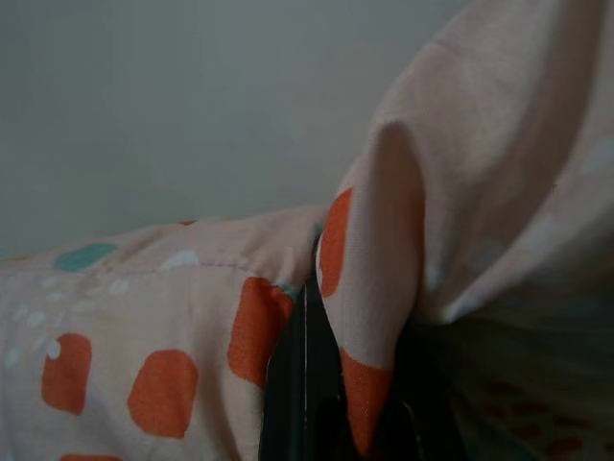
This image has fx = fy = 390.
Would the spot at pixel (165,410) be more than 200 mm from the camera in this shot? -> No
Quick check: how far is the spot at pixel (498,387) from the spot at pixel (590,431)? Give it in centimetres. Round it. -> 2 cm
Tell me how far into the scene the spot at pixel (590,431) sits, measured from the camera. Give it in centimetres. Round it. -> 9 cm
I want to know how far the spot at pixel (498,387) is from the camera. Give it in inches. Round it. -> 3 in
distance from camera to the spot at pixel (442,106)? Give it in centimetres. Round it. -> 6 cm
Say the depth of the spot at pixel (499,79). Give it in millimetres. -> 62 mm
